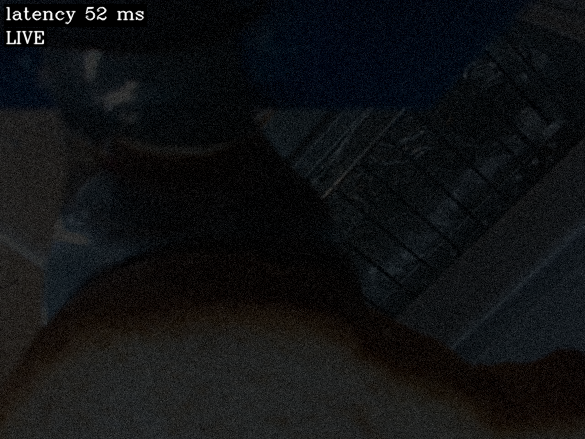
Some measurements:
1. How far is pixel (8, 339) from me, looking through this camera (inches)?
about 17.3 inches
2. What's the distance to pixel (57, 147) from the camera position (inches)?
about 15.1 inches
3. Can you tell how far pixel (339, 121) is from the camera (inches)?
about 12.4 inches
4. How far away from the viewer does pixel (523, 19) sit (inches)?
about 9.3 inches
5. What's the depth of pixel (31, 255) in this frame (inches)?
about 16.2 inches
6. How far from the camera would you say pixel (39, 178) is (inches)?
about 15.4 inches
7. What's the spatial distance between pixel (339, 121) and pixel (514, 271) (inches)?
about 6.2 inches
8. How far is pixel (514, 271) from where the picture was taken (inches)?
about 7.3 inches
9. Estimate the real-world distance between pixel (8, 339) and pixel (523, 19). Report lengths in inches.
about 16.6 inches
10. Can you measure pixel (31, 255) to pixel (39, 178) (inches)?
about 2.4 inches
